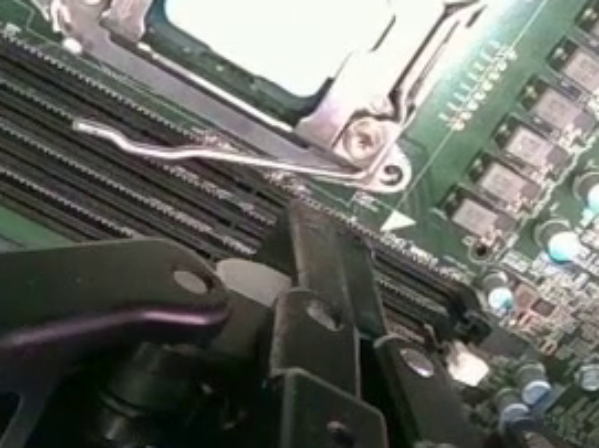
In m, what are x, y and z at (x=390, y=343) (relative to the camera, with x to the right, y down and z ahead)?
(0.013, 0.018, 0.127)

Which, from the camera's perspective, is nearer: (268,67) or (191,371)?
(191,371)

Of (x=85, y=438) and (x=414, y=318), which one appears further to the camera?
(x=414, y=318)

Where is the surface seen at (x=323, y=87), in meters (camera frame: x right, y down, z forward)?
(0.005, -0.031, 0.205)

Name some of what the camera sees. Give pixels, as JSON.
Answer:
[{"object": "thin wire retention lever", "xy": [215, 148]}]

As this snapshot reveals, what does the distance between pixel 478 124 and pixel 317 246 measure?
86 millimetres

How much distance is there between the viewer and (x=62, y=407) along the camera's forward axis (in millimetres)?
103

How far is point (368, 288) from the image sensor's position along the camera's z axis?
0.14 m

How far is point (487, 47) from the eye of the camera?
0.684 ft

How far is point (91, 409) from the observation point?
104 millimetres

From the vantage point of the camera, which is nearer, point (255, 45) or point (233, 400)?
point (233, 400)

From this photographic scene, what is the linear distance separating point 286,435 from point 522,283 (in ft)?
0.52

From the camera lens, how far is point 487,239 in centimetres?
22.9

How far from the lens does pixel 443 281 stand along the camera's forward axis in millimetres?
231

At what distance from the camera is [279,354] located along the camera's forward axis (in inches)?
4.17

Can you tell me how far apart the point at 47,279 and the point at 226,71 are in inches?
4.54

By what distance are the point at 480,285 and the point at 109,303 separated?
154 mm

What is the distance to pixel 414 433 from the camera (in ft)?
0.35
